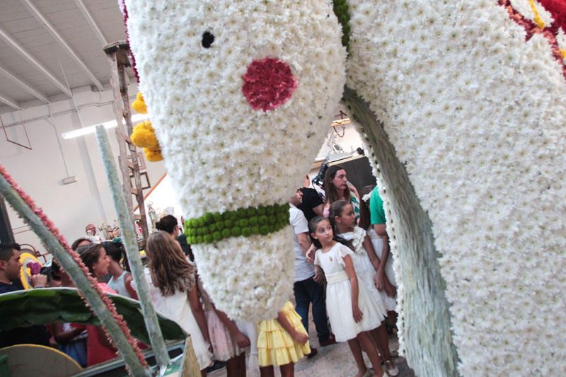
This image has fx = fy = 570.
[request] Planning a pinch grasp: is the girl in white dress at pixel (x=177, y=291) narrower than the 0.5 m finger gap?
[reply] yes
